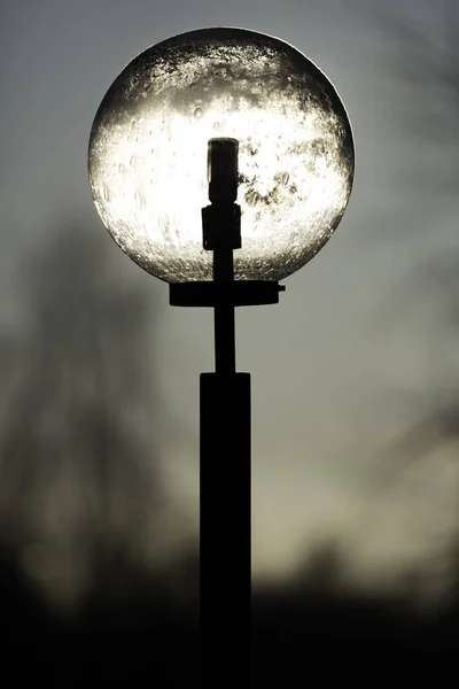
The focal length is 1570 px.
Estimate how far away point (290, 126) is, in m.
1.740
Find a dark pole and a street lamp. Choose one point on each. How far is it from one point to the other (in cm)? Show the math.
Dark pole: at (223, 447), depth ≈ 177.3 cm
Street lamp: at (222, 239), depth ≈ 173.1 cm
Difference across the image ≈ 23.1 cm
Depth difference = 177.3 - 173.1 = 4.2 cm
Total distance = sqrt(difference across the image^2 + depth difference^2) = sqrt(23.1^2 + 4.2^2) = 23.5 cm
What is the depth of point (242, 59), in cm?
174.0
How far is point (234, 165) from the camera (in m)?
1.726
